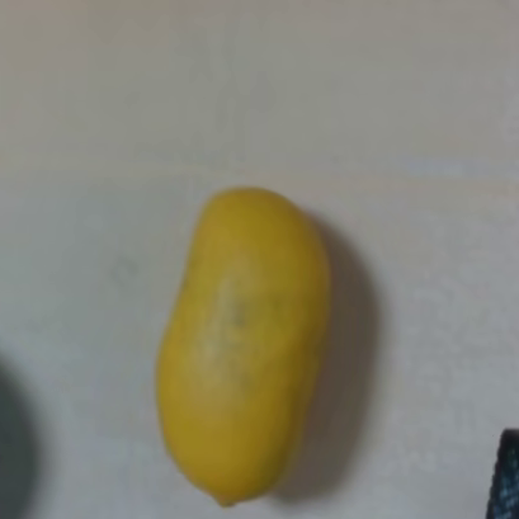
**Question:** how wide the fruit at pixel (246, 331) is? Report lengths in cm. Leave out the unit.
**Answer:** 5.7

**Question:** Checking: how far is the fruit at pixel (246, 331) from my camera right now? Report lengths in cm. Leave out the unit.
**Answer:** 27.2

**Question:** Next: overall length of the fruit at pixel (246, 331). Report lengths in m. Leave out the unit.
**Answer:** 0.112

